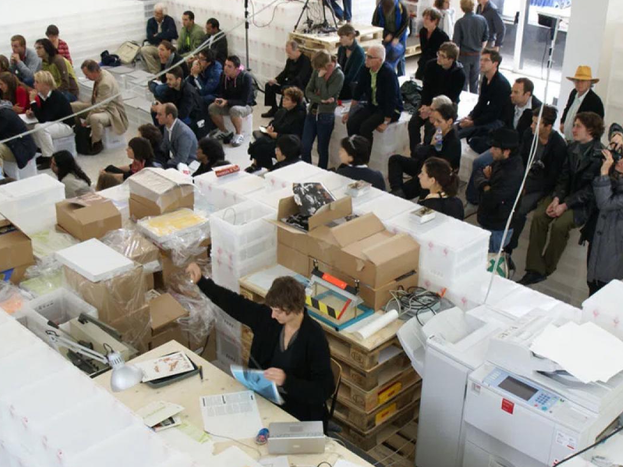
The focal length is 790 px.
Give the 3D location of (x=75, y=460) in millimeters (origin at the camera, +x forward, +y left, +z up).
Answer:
(2761, 812, -782)

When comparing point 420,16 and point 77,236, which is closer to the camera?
point 77,236

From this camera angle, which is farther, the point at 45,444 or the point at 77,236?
the point at 77,236

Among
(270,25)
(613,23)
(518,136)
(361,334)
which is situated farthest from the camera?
(270,25)

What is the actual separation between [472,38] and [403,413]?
234 inches

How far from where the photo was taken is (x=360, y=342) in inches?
160

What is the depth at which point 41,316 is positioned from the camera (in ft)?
13.4

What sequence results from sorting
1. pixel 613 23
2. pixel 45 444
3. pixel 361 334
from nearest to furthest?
pixel 45 444, pixel 361 334, pixel 613 23

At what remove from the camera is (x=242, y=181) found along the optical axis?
518 centimetres

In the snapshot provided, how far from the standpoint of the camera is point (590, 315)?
11.9 ft

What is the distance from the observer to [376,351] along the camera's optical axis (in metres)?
4.09

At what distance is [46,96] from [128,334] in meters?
4.45

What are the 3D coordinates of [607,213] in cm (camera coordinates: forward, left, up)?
(508, -191, 13)

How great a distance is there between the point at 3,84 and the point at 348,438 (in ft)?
18.2

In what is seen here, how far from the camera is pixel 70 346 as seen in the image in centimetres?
383

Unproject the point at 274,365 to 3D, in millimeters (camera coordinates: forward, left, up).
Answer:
(3802, 178, -629)

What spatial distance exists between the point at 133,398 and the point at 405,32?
705 centimetres

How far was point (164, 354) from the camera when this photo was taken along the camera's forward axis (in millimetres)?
4044

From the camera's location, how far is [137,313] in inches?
175

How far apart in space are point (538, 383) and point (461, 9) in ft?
22.6

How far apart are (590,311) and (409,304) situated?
988mm

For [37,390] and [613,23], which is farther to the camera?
[613,23]

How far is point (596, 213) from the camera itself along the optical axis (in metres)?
5.40
